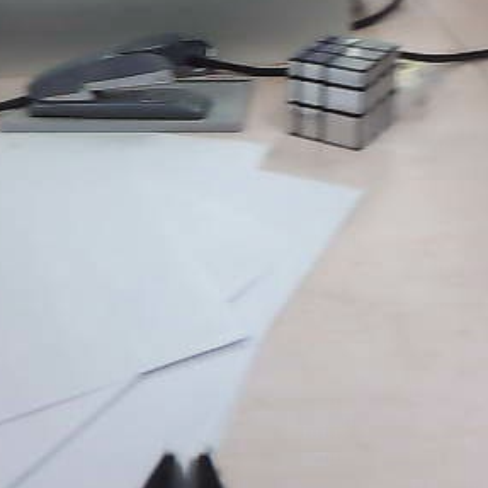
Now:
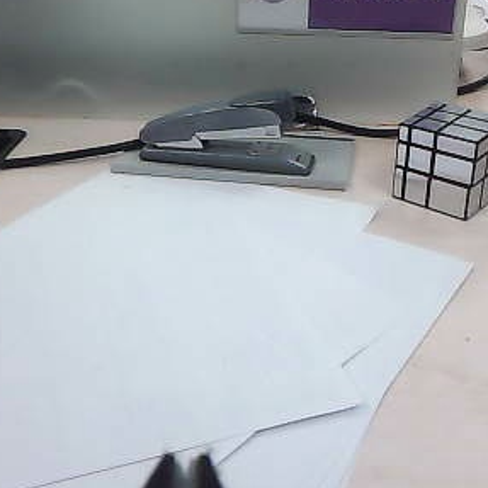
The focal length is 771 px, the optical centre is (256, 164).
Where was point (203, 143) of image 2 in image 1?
[93, 94]
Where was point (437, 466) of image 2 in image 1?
[320, 387]
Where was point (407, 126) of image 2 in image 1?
[297, 61]
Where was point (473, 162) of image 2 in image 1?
[363, 91]
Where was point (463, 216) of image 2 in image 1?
[355, 146]
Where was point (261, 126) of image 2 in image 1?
[151, 72]
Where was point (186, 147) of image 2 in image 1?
[75, 99]
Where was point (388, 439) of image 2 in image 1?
[273, 366]
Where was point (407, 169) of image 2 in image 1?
[300, 104]
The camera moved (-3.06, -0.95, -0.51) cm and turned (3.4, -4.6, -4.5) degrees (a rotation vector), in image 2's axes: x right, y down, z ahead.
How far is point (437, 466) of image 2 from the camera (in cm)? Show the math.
In image 1: (320, 387)
Lens distortion: small
Without the rotation = (320, 387) rotated by (-3.4, 4.6, 4.5) degrees = (365, 447)
Disparity in x = 365 − 437 = -72 px
Pixels from centre = 365 − 256 = 109 px
Depth = (focal length × move right − pixels from centre × move ahead) ÷ disparity = (771 × (-3.06) − 109 × (-0.51)) ÷ (-72) = (-2359.26 − (-55.59)) ÷ (-72) = -2303.67 ÷ (-72) = 32.0 cm
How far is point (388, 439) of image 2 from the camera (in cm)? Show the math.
In image 1: (273, 366)
Lens distortion: small
Without the rotation = (273, 366) rotated by (-3.4, 4.6, 4.5) degrees = (318, 420)
Disparity in x = 318 − 388 = -70 px
Pixels from centre = 318 − 256 = 62 px
Depth = (focal length × move right − pixels from centre × move ahead) ÷ disparity = (771 × (-3.06) − 62 × (-0.51)) ÷ (-70) = (-2359.26 − (-31.62)) ÷ (-70) = -2327.64 ÷ (-70) = 33.3 cm
